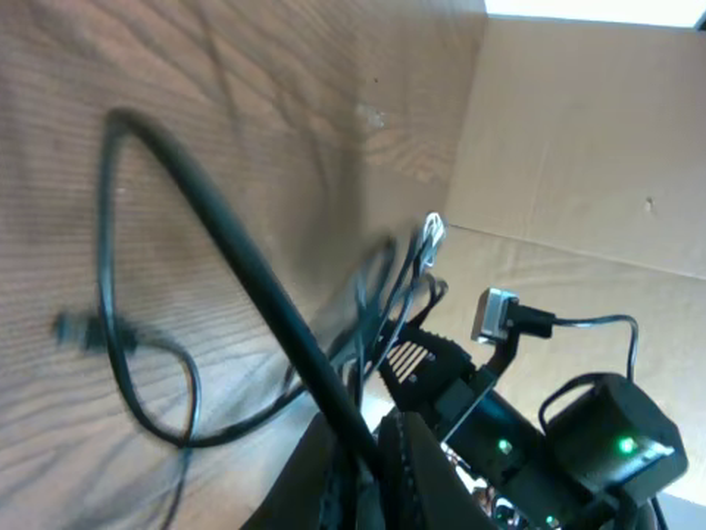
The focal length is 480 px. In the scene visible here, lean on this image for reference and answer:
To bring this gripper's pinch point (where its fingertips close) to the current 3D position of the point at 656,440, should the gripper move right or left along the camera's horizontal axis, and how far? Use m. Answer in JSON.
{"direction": "right", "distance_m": 0.181}

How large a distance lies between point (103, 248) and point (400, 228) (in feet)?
1.665

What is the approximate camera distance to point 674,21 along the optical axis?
0.782 meters

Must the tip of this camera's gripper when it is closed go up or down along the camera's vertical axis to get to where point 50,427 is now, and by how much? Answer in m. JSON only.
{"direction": "down", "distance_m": 0.042}

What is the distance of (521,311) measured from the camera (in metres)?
0.367

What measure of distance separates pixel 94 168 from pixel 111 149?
0.012 meters

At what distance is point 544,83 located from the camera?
34.58 inches

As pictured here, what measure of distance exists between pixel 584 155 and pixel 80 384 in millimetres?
877

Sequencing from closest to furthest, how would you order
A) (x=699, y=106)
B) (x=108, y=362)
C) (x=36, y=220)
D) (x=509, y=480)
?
1. (x=36, y=220)
2. (x=108, y=362)
3. (x=509, y=480)
4. (x=699, y=106)

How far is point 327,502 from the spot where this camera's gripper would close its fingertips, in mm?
35

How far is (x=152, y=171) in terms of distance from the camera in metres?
0.244

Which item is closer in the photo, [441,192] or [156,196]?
[156,196]

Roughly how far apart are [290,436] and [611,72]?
81.4cm

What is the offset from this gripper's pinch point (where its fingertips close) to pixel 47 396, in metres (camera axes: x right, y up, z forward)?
(-0.141, -0.026, 0.125)

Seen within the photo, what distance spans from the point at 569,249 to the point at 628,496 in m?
0.651

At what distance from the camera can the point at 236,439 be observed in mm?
396

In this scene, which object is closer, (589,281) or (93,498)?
(93,498)

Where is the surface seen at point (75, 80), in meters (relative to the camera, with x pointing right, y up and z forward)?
(-0.112, 0.075, 0.196)

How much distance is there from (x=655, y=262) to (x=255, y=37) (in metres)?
0.812

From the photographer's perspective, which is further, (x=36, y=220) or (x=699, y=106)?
(x=699, y=106)

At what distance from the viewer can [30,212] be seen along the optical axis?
192mm

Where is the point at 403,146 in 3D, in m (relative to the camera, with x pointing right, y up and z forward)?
(0.066, 0.154, 0.619)

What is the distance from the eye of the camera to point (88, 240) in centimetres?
22.0

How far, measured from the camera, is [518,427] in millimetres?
332

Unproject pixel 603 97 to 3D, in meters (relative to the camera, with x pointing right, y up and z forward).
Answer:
(0.453, 0.302, 0.842)

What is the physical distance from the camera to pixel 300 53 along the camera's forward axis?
1.131 feet

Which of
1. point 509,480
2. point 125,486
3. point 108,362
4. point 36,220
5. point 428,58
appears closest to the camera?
point 36,220
